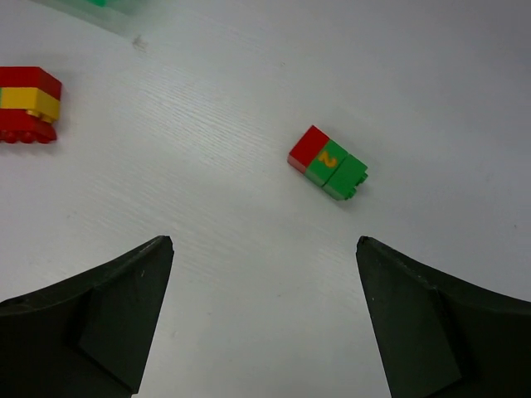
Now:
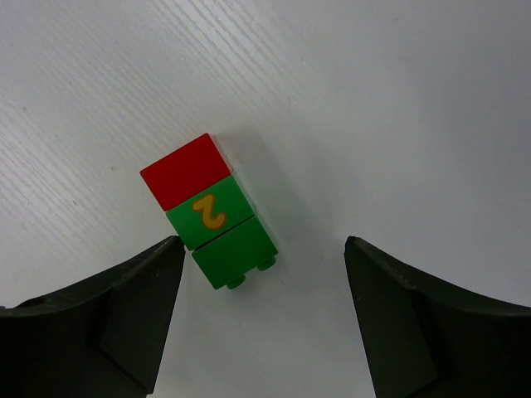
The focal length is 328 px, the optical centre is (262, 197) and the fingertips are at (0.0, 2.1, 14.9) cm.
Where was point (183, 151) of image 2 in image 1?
[305, 135]
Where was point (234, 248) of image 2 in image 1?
[345, 173]
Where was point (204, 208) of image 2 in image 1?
[324, 158]
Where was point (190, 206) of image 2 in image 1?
[317, 160]
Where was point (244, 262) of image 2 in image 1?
[352, 179]
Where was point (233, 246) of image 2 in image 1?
[344, 173]
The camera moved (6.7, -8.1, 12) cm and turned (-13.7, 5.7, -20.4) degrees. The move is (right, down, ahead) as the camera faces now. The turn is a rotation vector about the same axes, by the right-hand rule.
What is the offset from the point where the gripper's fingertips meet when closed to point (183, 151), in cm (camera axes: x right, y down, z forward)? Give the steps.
Match in image 1: (305, 135)
Lens distortion: small
Without the rotation = (305, 135) rotated by (13.7, -5.7, 20.4) degrees = (309, 66)
Disparity in x = 309 - 183 = 126 px
Pixels from centre = 309 - 262 = 47 px
Depth = (focal length * move right - pixels from centre * move ahead) / disparity = (328 * 6.7 - 47 * 12) / 126 = (2197.6 - 564) / 126 = 1633.6 / 126 = 13.0 cm
Right of the camera = (x - centre x) * depth / focal length = (183 - 262) * 13.0 / 328 = -3.1 cm
Down from the camera = (y - centre y) * depth / focal length = (151 - 197) * 13.0 / 328 = -1.8 cm
Offset = (right, down, depth) - fingertips = (-3.1, -1.8, 13.0) - (0.0, 2.1, 14.9) = (-3.1, -3.9, -1.9) cm
Between the fingers? no
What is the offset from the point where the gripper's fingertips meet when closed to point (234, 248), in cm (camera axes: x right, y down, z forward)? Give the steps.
Match in image 1: (345, 173)
Lens distortion: small
Without the rotation = (345, 173) rotated by (13.7, -5.7, 20.4) degrees = (331, 120)
Disparity in y = 120 - 248 = -128 px
Pixels from centre = 120 - 197 = -77 px
Depth = (focal length * move down - pixels from centre * move ahead) / disparity = (328 * (-8.1) - (-77) * 12) / (-128) = (-2656.8 - (-924)) / (-128) = -1732.8 / (-128) = 13.5 cm
Right of the camera = (x - centre x) * depth / focal length = (234 - 262) * 13.5 / 328 = -1.2 cm
Down from the camera = (y - centre y) * depth / focal length = (248 - 197) * 13.5 / 328 = 2.1 cm
Offset = (right, down, depth) - fingertips = (-1.2, 2.1, 13.5) - (0.0, 2.1, 14.9) = (-1.2, 0.0, -1.4) cm
Between the fingers? yes
